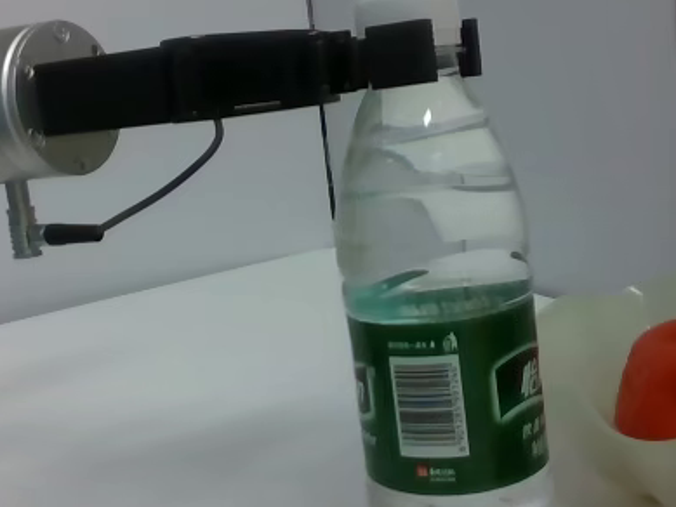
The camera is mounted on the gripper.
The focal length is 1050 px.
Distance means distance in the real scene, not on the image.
Operator: Tell me the distance between pixel <409, 228> and pixel <233, 327>. Roughly is fine. Tell me briefly.
Robot: Just about 45 centimeters.
Operator: what is distance of pixel <409, 228> to the camera
Roughly is fine. Tell me briefly.
Robot: Maybe 32 centimeters.
Operator: What distance is pixel <358, 322> from the camera at? Roughly is fine. Tell me briefly.
Robot: Its depth is about 33 centimeters.
Operator: How far does the camera sit from pixel <37, 363>? Roughly is fine. Tell me briefly.
Robot: 72 centimeters, roughly.
Operator: Tell me how far it is between pixel <37, 363> and pixel <176, 212>. Roughly is fine. Tell me briefly.
Robot: About 23 centimeters.
Operator: Give me the depth of pixel <226, 290>. Roughly is fine. Tell me briefly.
Robot: 86 centimeters from the camera.
